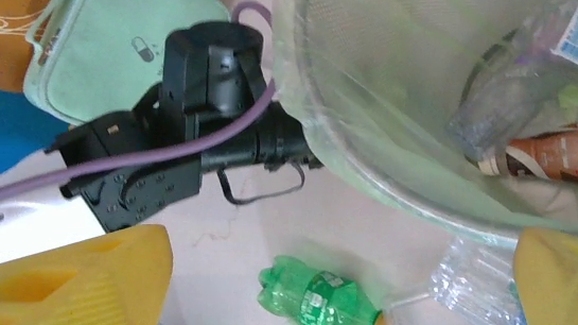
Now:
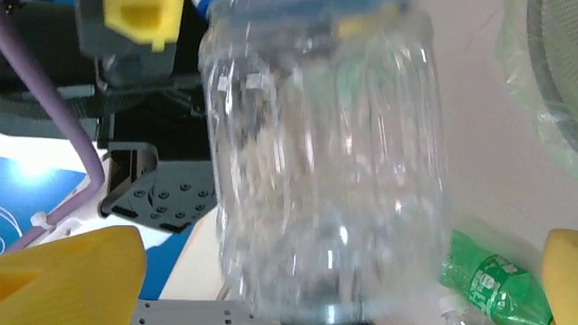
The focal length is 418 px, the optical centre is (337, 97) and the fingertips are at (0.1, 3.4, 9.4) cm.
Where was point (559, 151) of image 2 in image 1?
[324, 153]
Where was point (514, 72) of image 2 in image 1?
[283, 83]
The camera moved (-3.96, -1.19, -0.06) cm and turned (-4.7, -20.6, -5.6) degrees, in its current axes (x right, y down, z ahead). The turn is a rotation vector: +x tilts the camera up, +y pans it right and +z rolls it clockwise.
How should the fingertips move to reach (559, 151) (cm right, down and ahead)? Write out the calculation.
In image 1: (324, 153)
Lens distortion: small
Corrected for the turn = (324, 153) rotated by (4.7, 20.6, 5.6) degrees = (475, 126)
Shift in x = 475 - 559 = -84 px
Pixels from centre = 475 - 337 = 138 px
Depth = (focal length * move right - pixels from centre * move ahead) / shift = (418 * (-3.96) - 138 * (-0.06)) / (-84) = (-1655.28 - (-8.28)) / (-84) = -1647 / (-84) = 19.6 cm
Right of the camera = (x - centre x) * depth / focal length = (559 - 337) * 19.6 / 418 = 10.4 cm
Down from the camera = (y - centre y) * depth / focal length = (151 - 97) * 19.6 / 418 = 2.5 cm
From the fingertips = (right, down, depth) - fingertips = (10.4, 2.5, 19.6) - (0.1, 3.4, 9.4) = (10.3, -0.9, 10.2) cm
If I closed now, would that point be between the fingertips? no
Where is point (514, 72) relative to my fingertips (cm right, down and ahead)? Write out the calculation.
In image 1: (283, 83)
Lens distortion: small
Corrected for the turn = (283, 83) rotated by (4.7, 20.6, 5.6) degrees = (439, 50)
Shift in x = 439 - 514 = -75 px
Pixels from centre = 439 - 337 = 102 px
Depth = (focal length * move right - pixels from centre * move ahead) / shift = (418 * (-3.96) - 102 * (-0.06)) / (-75) = (-1655.28 - (-6.12)) / (-75) = -1649.16 / (-75) = 22.0 cm
Right of the camera = (x - centre x) * depth / focal length = (514 - 337) * 22.0 / 418 = 9.3 cm
Down from the camera = (y - centre y) * depth / focal length = (72 - 97) * 22.0 / 418 = -1.3 cm
From the fingertips = (right, down, depth) - fingertips = (9.3, -1.3, 22.0) - (0.1, 3.4, 9.4) = (9.2, -4.7, 12.6) cm
If I closed now, would that point be between the fingertips? no
